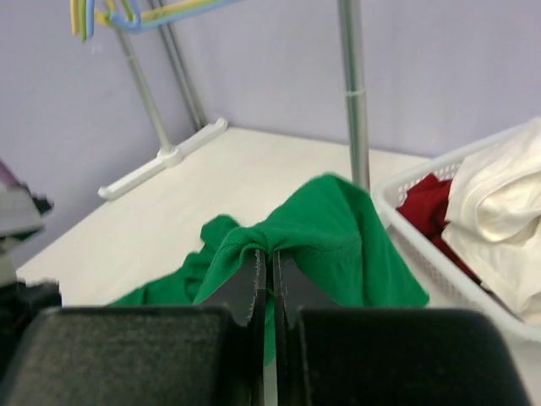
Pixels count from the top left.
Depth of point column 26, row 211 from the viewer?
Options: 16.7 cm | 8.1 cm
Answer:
16.7 cm
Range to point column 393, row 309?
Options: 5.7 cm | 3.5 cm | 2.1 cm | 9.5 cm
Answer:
3.5 cm
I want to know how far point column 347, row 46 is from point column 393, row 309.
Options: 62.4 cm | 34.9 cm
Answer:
34.9 cm
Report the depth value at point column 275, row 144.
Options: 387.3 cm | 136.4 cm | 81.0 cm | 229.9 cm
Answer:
81.0 cm
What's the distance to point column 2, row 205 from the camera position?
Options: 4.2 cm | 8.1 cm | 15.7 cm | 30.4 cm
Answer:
15.7 cm
